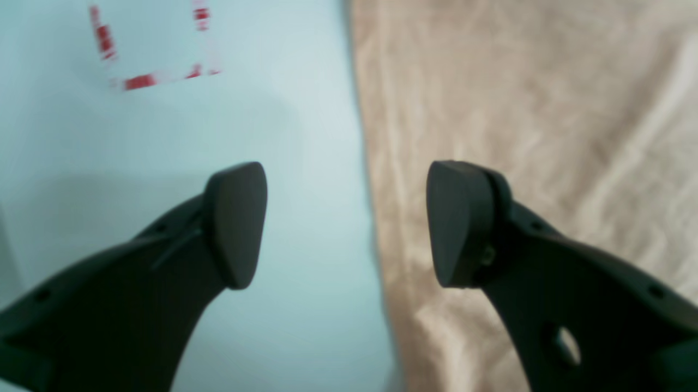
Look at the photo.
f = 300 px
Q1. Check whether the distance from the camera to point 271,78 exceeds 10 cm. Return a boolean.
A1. true

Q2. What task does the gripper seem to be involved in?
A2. Handling or folding fabric

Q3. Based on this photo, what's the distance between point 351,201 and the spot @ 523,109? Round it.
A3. 13 cm

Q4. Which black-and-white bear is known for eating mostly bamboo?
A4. The giant panda is known for eating mostly bamboo.

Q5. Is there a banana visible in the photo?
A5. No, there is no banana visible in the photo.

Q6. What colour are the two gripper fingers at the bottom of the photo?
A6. Black

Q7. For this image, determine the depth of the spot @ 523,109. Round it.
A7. 20 cm

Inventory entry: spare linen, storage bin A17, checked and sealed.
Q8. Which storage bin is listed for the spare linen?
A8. The spare linen is listed in storage bin A17.

